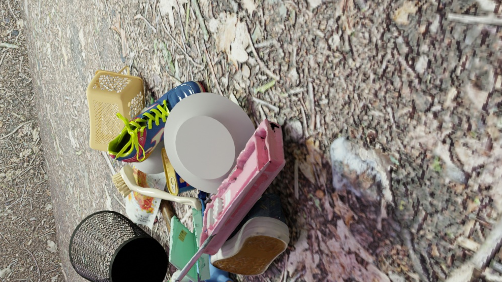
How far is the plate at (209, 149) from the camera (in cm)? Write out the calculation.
Edges: (230, 99), (181, 177)
Physical size across the view ~ 15.0 cm
Size in pixels = sqrt((230 - 181)**2 + (177 - 99)**2) = 92 px
Focal length ~ 470 px
Depth = focal length * physical size / size in pixels = 470 * 15.0 / 92 = 76.6 cm
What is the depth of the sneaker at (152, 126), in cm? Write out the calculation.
Edges: (189, 81), (119, 161)
Physical size across the view ~ 20.3 cm
Size in pixels = sqrt((189 - 119)**2 + (161 - 81)**2) = 106 px
Depth = focal length * physical size / size in pixels = 470 * 20.3 / 106 = 90.0 cm
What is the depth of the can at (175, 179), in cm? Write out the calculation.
Edges: (162, 148), (194, 189)
Physical size across the view ~ 10.5 cm
Size in pixels = sqrt((194 - 162)**2 + (189 - 148)**2) = 52 px
Depth = focal length * physical size / size in pixels = 470 * 10.5 / 52 = 94.9 cm
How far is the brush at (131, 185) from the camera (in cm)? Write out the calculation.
Edges: (119, 171), (199, 210)
Physical size across the view ~ 19.4 cm
Size in pixels = sqrt((199 - 119)**2 + (210 - 171)**2) = 89 px
Depth = focal length * physical size / size in pixels = 470 * 19.4 / 89 = 102.4 cm
